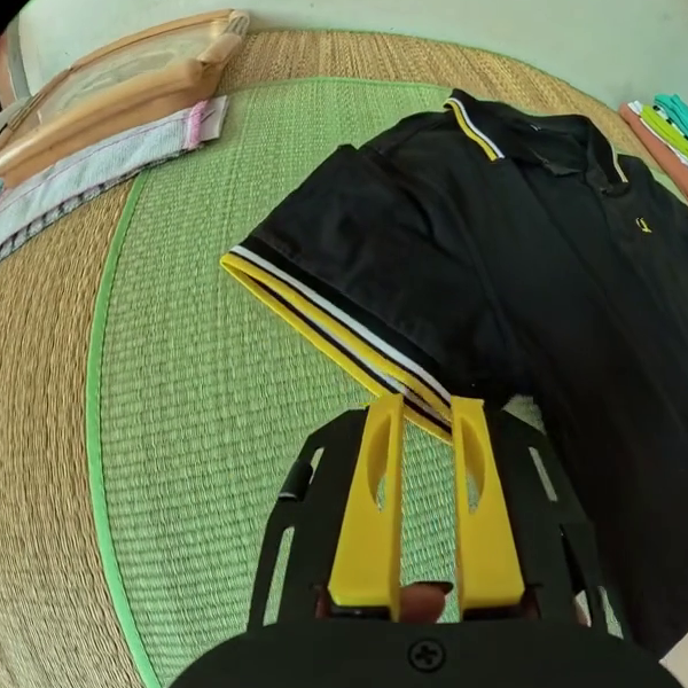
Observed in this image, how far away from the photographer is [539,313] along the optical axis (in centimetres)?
21.6

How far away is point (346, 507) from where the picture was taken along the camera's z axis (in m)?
0.075

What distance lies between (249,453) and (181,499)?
0.163 ft

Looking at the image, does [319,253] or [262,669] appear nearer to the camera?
[262,669]

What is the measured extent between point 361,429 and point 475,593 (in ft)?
0.205

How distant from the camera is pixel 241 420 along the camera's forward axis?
0.183m

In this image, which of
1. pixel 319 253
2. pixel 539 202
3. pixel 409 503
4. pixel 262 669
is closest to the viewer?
pixel 262 669

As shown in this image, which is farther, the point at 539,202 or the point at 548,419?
the point at 539,202

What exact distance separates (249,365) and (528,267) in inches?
8.66

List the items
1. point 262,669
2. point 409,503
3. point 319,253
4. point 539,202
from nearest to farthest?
point 262,669 → point 409,503 → point 319,253 → point 539,202

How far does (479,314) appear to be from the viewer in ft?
0.691

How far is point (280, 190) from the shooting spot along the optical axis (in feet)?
0.849

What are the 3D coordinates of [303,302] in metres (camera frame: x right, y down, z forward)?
(-0.025, -0.026, 0.201)

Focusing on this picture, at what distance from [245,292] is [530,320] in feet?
0.662

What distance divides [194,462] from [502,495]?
0.168 metres

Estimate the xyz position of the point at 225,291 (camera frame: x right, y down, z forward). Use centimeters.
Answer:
(-8.1, -3.7, 21.7)

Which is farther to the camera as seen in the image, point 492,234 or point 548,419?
point 492,234

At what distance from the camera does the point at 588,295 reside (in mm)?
230

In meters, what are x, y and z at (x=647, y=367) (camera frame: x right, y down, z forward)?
(0.274, 0.007, 0.208)

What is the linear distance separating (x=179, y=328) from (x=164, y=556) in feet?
0.453

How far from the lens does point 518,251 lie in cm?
23.7

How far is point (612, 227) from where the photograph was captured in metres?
0.273

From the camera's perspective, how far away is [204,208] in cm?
24.8
